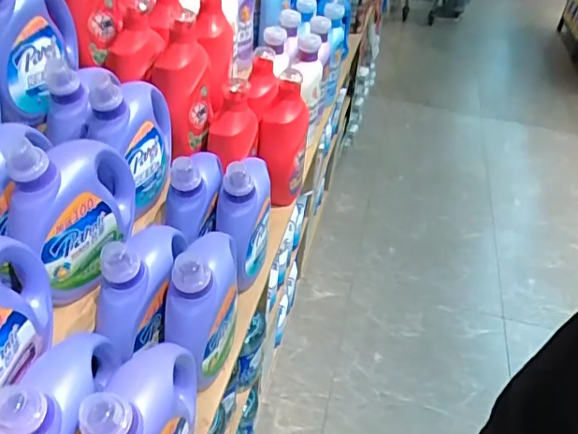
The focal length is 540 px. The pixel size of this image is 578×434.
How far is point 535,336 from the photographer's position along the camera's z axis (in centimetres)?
231.0

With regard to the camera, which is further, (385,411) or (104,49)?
(385,411)

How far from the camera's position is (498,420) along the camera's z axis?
17.02 inches

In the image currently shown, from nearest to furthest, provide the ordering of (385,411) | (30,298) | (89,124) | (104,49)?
(30,298), (89,124), (104,49), (385,411)

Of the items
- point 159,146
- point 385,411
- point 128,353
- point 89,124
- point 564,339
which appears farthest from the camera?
point 385,411

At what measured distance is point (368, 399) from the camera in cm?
193.1

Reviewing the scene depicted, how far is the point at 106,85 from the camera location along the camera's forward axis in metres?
0.926

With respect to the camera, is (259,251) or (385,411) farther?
(385,411)

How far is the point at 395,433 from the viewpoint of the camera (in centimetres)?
187.1

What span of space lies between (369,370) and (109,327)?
140.8cm

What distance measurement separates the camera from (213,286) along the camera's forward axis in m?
0.844

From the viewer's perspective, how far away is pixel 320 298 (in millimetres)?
2326

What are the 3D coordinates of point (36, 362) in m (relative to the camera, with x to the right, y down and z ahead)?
(-0.348, 0.201, 0.739)

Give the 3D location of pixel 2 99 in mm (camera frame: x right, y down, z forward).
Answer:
(-538, -220, 1003)

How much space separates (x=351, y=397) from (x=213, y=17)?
1.350m

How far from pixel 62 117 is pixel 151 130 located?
0.545 ft

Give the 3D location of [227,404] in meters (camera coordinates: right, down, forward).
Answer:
(-0.134, 0.411, 1.172)

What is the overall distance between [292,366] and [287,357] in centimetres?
4.2

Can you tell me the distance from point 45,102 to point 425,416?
161.7cm

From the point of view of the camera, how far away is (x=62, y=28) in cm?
113.1

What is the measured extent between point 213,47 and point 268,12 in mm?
592

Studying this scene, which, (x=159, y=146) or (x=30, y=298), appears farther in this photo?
(x=159, y=146)

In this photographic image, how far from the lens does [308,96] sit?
5.019ft
